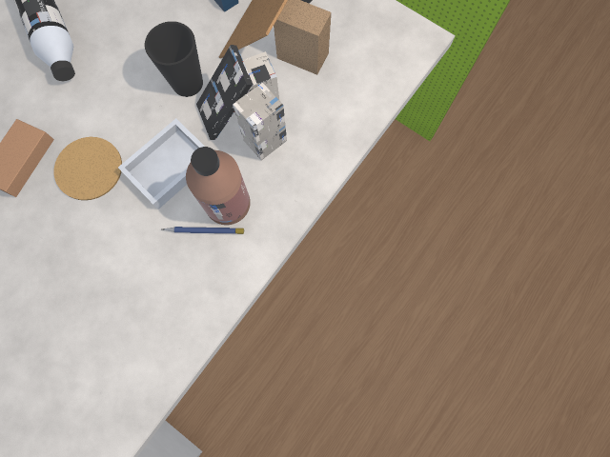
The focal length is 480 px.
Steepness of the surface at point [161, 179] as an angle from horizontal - 0 deg
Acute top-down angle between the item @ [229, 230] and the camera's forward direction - 87 deg
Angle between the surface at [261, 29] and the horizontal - 49 deg
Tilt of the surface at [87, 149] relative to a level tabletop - 0 deg
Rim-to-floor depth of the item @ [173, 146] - 0.7 in
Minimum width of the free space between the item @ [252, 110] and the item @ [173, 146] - 2.0 in
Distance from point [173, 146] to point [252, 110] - 6.3 in
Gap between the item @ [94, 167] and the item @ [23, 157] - 0.9 in
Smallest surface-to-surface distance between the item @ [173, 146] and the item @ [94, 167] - 0.2 in
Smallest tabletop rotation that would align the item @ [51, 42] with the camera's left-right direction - 64 deg
